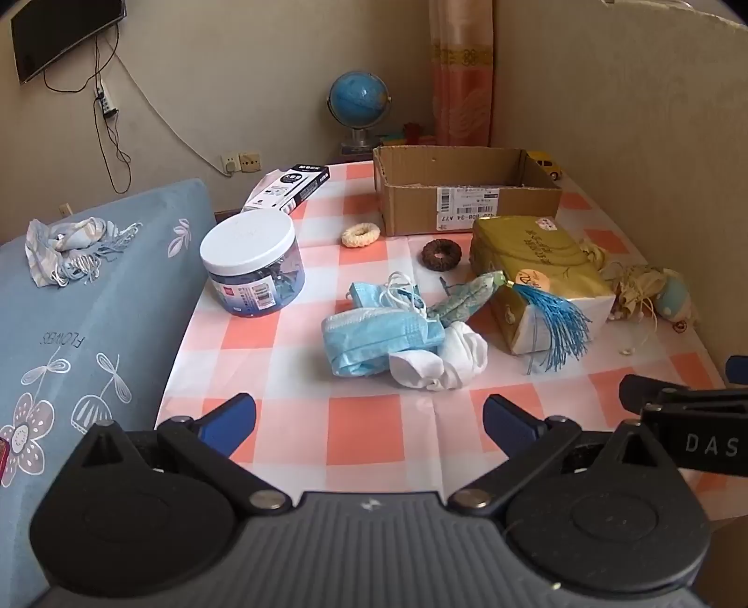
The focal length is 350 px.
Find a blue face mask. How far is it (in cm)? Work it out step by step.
Location: (359, 338)
Edge pixels: (325, 351), (439, 322)
Apparent size = sqrt((439 - 325)^2 + (351 - 322)^2) = 118 px
Physical size: about 8.6 cm
Distance = focal length * physical size / apparent size = 350 * 8.6 / 118 = 25.5 cm
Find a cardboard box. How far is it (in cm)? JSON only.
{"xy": [432, 188], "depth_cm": 36.0}
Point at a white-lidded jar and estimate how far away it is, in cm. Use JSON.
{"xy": [250, 256], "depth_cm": 29.3}
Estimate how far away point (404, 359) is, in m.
0.229
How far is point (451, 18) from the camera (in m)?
0.635
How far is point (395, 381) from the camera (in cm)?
27.0
